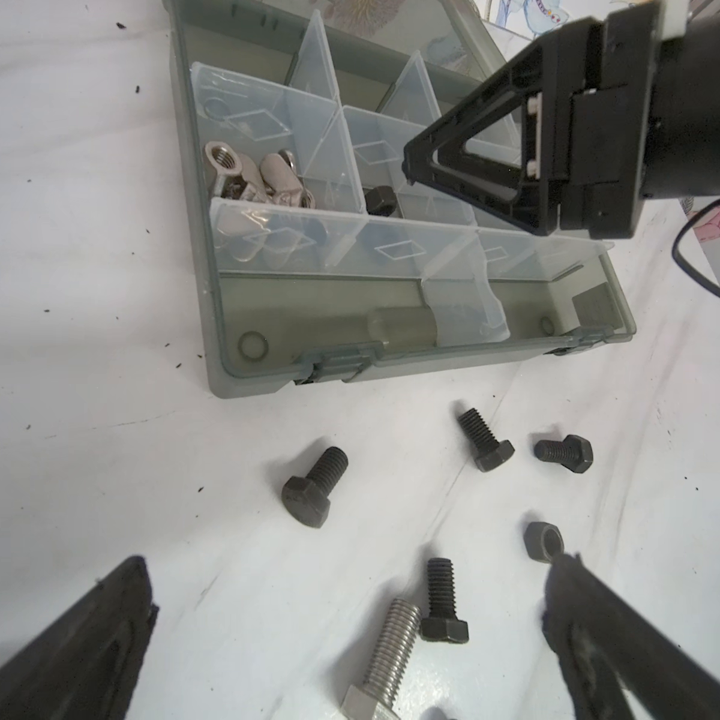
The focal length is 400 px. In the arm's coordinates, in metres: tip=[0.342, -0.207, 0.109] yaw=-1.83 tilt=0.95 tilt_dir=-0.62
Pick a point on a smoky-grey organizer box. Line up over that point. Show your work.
Smoky-grey organizer box: at (338, 293)
Where the gripper would land: (244, 558)
Error right in the image ≈ 0.043 m
Error up in the image ≈ 0.132 m
Image right, in the arm's axes = (cos(yaw), sin(yaw)) = (cos(-1.83), sin(-1.83)) = (-0.256, -0.967)
Image up, in the arm's axes = (-sin(yaw), cos(yaw)) = (0.967, -0.256)
Move = error right × image right + error up × image up = 0.043 × (-0.256, -0.967) + 0.132 × (0.967, -0.256) = (0.117, -0.075) m
New position = tip + move = (0.342, -0.207) + (0.117, -0.075) = (0.459, -0.282) m
Length of the move = √(0.117² + (-0.075)²) = 0.139 m
Lined up to begin with (within 0.02 m)? 0.139 ≥ 0.02, so no
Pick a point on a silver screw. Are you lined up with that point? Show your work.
Silver screw: at (386, 666)
Where the gripper would land: (244, 558)
Error right in the image ≈ 0.061 m
Error up in the image ≈ -0.041 m
Image right, in the arm's axes = (cos(yaw), sin(yaw)) = (cos(-1.83), sin(-1.83)) = (-0.256, -0.967)
Image up, in the arm's axes = (-sin(yaw), cos(yaw)) = (0.967, -0.256)
Move = error right × image right + error up × image up = 0.061 × (-0.256, -0.967) + (-0.041) × (0.967, -0.256) = (-0.055, -0.048) m
New position = tip + move = (0.342, -0.207) + (-0.055, -0.048) = (0.287, -0.255) m
Length of the move = √((-0.055)² + (-0.048)²) = 0.073 m
Lined up (within 0.02 m)? 0.073 ≥ 0.02, so no
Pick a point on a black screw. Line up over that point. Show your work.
Black screw: at (306, 491)
Where the gripper would land: (244, 558)
Error right in the image ≈ 0.020 m
Error up in the image ≈ 0.026 m
Image right, in the arm's axes = (cos(yaw), sin(yaw)) = (cos(-1.83), sin(-1.83)) = (-0.256, -0.967)
Image up, in the arm's axes = (-sin(yaw), cos(yaw)) = (0.967, -0.256)
Move = error right × image right + error up × image up = 0.020 × (-0.256, -0.967) + 0.026 × (0.967, -0.256) = (0.020, -0.026) m
New position = tip + move = (0.342, -0.207) + (0.020, -0.026) = (0.362, -0.233) m
Length of the move = √(0.020² + (-0.026)²) = 0.033 m
Lined up to begin with (within 0.02 m)? 0.033 ≥ 0.02, so no
